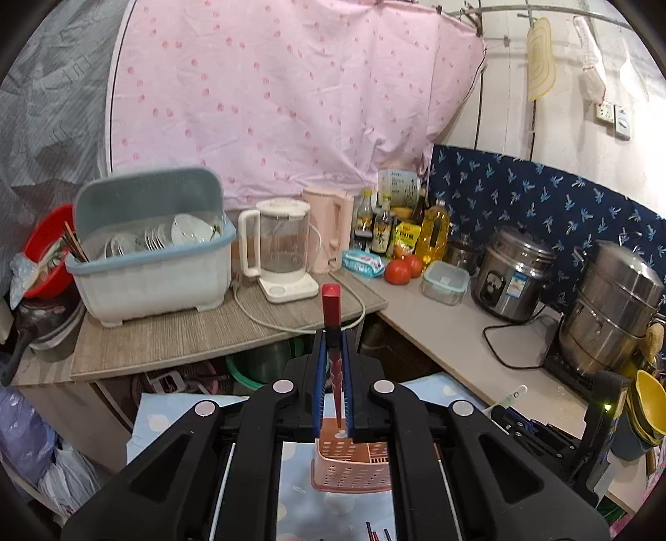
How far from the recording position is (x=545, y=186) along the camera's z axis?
65.8 centimetres

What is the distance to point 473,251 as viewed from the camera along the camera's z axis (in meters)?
0.895

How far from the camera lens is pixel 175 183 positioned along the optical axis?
514 millimetres

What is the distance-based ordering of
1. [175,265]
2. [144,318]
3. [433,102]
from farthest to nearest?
1. [433,102]
2. [144,318]
3. [175,265]

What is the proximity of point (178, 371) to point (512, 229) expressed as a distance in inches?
45.48

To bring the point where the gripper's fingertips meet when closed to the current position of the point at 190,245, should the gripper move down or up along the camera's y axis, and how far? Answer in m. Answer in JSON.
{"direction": "up", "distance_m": 0.082}

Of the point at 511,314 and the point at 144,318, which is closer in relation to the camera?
the point at 144,318

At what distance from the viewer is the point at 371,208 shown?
1027 mm

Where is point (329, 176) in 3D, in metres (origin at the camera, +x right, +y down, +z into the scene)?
(-0.014, -0.334, 0.873)

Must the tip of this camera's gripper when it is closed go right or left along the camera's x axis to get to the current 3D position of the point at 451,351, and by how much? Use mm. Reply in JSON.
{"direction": "right", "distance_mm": 283}

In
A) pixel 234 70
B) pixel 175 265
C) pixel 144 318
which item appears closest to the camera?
pixel 175 265

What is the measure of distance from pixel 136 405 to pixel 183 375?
0.632ft

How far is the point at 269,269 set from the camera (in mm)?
637

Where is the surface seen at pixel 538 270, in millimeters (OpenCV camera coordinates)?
(598, 1, 575)

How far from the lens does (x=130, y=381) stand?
1.719 feet

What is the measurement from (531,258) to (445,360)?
398 mm

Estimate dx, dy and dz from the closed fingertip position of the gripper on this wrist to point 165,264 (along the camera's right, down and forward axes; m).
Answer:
(-0.324, -0.047, 0.288)

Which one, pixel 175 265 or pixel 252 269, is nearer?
pixel 175 265

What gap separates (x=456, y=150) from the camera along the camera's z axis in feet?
3.157

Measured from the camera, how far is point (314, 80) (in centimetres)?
65.2

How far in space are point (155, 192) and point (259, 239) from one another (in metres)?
0.314

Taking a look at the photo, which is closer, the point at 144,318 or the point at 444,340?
the point at 144,318

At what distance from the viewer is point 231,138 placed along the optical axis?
2.014ft

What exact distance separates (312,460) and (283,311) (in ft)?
1.133

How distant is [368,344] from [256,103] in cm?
87.1

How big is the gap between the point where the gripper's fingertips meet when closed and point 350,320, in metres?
0.497

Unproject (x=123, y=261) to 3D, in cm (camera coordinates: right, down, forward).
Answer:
(-39.0, -1.6, 35.8)
